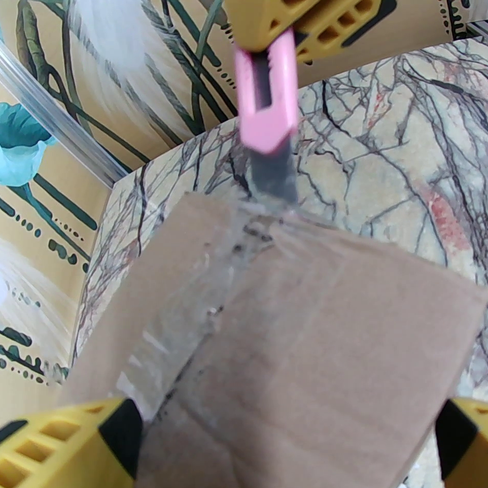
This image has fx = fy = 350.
Along the approach vector, what's the offset from the TCP to the knife at [265, 102]? A rough figure will do. Don't use digits. Answer: Seventy-seven millimetres
Give the distance from the end effector fingertips to the box at [309, 361]. A rough figure will do. Don't use digits. Answer: Twenty-one millimetres
sideways + vertical offset from gripper axis to the knife at [265, 102]
A rough figure will do. Don't use digits. Answer: Left by one millimetre, up by seventy-eight millimetres
